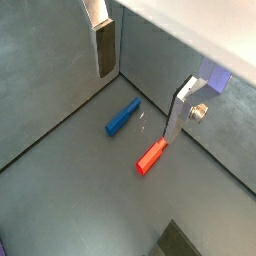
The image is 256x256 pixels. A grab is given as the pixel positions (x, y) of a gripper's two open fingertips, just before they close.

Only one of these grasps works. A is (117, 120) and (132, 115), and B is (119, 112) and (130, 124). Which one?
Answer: B

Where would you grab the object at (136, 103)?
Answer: [[119, 108], [129, 130]]

